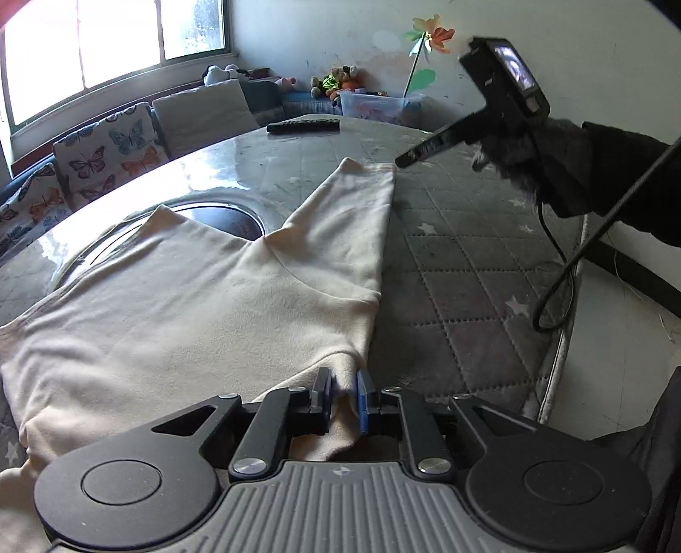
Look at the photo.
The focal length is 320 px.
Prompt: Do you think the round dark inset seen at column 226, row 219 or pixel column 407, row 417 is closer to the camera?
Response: The closer one is pixel column 407, row 417.

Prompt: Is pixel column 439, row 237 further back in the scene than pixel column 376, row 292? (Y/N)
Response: Y

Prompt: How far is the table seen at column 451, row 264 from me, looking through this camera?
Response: Around 26.7 cm.

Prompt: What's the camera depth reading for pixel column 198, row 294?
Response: Depth: 24.3 cm.

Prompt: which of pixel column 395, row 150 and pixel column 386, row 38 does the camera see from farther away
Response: I'd go with pixel column 386, row 38.

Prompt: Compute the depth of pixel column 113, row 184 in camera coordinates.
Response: 125.9 cm.

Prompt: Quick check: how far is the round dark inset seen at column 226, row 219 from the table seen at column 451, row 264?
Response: 24.9 cm

